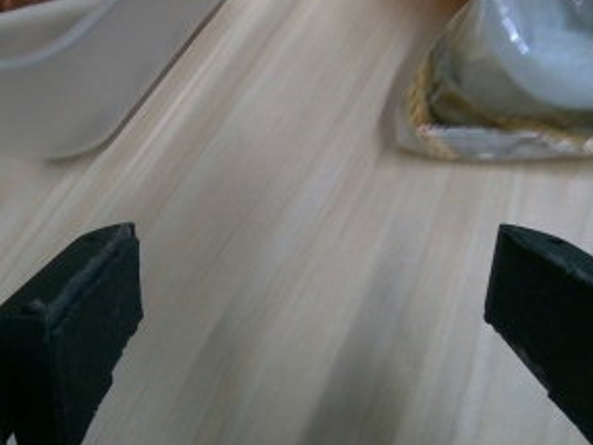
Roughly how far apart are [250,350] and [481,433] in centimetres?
6.7

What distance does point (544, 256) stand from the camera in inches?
3.05

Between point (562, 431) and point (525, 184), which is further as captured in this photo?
point (525, 184)

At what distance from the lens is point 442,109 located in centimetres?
16.2

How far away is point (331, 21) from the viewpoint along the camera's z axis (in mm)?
197

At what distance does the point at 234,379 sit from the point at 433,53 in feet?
0.43

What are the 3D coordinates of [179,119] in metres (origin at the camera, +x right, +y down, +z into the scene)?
(-0.044, -0.039, 0.167)

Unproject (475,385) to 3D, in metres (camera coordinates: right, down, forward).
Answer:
(0.050, 0.046, 0.130)

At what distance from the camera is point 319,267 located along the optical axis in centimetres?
14.3

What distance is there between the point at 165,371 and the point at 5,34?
0.515ft

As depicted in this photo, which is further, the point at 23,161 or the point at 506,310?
the point at 23,161

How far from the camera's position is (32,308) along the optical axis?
0.207ft

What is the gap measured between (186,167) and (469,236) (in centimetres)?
9.9

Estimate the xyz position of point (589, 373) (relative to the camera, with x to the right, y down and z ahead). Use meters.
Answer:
(0.044, 0.023, 0.070)

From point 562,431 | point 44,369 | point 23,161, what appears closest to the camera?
point 44,369

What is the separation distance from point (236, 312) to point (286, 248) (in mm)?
26

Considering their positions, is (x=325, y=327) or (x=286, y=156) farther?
(x=286, y=156)

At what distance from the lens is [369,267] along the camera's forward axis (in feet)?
0.47

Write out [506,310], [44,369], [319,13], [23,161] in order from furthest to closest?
[319,13], [23,161], [506,310], [44,369]

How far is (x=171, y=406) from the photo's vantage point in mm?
121

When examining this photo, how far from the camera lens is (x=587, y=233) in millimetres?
156

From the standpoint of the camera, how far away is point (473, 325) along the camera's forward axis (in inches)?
5.44

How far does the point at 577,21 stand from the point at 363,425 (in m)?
0.14
